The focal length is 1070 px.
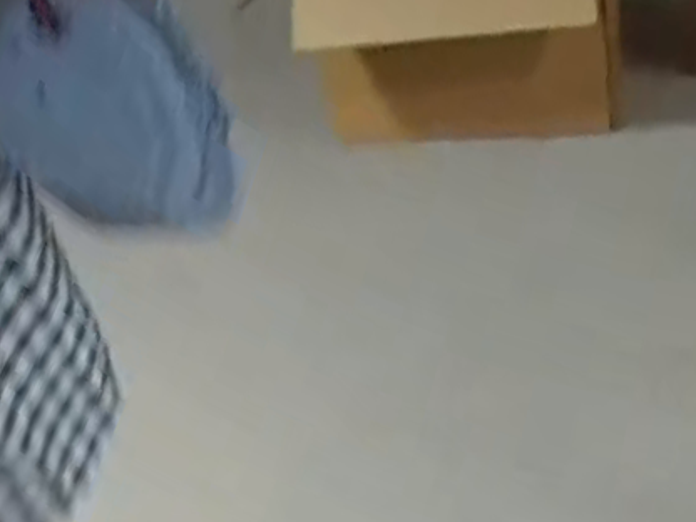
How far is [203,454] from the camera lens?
1.28 metres

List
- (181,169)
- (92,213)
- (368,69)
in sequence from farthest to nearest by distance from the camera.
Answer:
(368,69)
(92,213)
(181,169)

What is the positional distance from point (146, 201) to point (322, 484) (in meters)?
0.93

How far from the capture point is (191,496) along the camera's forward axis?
129.9cm

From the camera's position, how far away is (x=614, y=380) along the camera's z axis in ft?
4.49

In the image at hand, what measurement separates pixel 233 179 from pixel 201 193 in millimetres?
19

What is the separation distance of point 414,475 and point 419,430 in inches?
4.51

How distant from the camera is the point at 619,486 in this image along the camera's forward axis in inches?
59.97

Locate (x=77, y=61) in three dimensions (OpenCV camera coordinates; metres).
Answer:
(-0.133, -0.100, 0.552)

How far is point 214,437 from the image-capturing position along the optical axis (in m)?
1.28

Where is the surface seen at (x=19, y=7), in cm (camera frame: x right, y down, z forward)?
(-16.3, -12.7, 55.7)

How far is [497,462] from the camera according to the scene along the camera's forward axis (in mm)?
1528

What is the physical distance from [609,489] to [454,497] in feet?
0.75

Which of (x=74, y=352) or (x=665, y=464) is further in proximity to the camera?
(x=665, y=464)

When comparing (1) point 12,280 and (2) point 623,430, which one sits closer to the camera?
(1) point 12,280

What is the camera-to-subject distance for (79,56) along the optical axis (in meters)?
0.55

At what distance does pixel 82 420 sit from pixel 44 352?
5.7cm

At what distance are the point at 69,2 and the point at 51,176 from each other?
0.377 ft

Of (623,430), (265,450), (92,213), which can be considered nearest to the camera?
(92,213)

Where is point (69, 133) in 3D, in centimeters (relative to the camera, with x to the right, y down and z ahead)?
(-14.6, -6.8, 58.5)

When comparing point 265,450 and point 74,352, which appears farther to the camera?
point 265,450

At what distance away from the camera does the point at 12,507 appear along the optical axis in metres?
0.62

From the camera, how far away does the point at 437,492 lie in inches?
62.45
